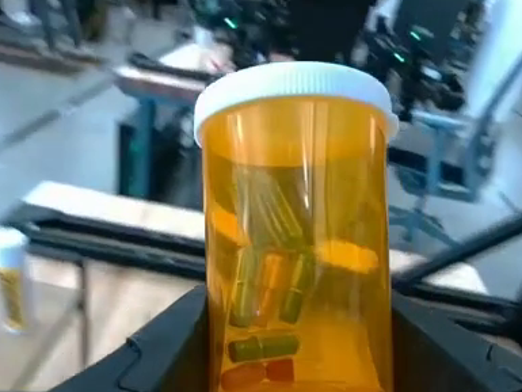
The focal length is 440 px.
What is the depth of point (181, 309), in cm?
9.0
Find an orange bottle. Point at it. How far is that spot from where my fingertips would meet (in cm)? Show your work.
Where the fingertips would meet: at (302, 309), depth ≈ 11.0 cm
Orange bottle: at (297, 243), depth ≈ 8.6 cm
Forward = object depth - fingertip depth = 8.6 - 11.0 = -2.4 cm
Right of the fingertips ≈ -0.3 cm
Down from the fingertips ≈ -1.7 cm
Distance = sqrt(forward^2 + right^2 + down^2) = sqrt((-2.4)^2 + (-0.3)^2 + (-1.7)^2) = 3.0 cm
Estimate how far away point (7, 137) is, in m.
2.896
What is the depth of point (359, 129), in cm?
9.2
